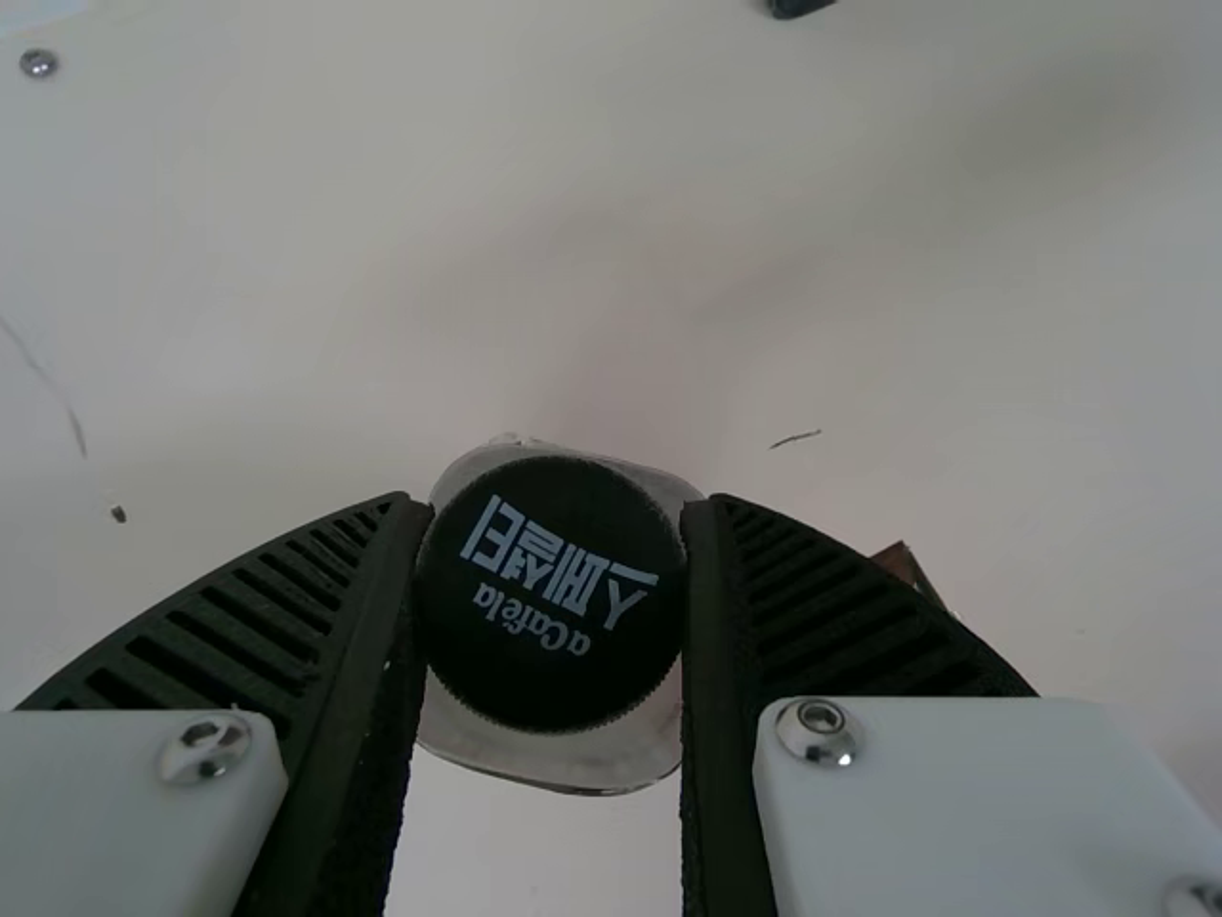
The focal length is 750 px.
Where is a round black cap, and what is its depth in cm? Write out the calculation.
Location: (548, 572)
Opposite edges: (548, 457), (548, 730)
Apparent span = 730 - 457 = 273 px
True span ≈ 3.9 cm
Distance = focal length * true span / apparent span = 750 * 3.9 / 273 = 10.7 cm
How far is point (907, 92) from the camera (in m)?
0.36
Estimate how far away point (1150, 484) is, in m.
0.31
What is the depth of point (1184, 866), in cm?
5.7
